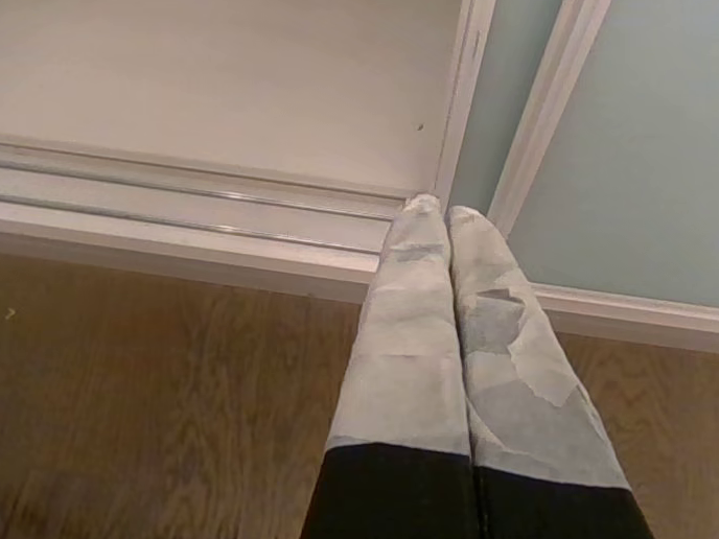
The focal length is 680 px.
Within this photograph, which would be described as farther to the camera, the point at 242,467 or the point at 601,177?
the point at 242,467

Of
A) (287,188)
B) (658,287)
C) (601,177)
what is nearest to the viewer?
(601,177)

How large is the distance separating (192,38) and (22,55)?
0.188 meters

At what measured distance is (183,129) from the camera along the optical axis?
0.721 metres

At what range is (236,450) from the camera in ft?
2.168

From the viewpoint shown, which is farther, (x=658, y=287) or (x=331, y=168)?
(x=331, y=168)

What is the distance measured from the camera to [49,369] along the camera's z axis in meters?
0.690

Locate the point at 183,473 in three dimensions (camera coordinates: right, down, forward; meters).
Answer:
(-0.168, 0.195, 0.651)

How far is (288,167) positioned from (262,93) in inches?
3.94

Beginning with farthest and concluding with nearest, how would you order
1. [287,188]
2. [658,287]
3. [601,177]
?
1. [287,188]
2. [658,287]
3. [601,177]

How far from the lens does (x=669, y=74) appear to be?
0.376 metres

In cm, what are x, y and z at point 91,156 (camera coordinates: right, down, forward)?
(-28.1, -11.9, 71.2)

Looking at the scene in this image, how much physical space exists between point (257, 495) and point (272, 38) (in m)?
0.497

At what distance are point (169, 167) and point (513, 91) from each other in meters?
0.399

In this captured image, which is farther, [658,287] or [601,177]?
[658,287]

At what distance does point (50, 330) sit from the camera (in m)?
0.706

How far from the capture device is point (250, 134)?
0.720m

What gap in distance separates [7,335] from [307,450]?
1.093 feet

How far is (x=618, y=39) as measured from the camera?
358 millimetres

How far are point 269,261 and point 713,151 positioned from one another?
412 millimetres

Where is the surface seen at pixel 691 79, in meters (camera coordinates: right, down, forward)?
(0.190, -0.109, 0.378)

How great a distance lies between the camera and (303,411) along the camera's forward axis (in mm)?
677

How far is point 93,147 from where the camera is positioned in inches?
28.01
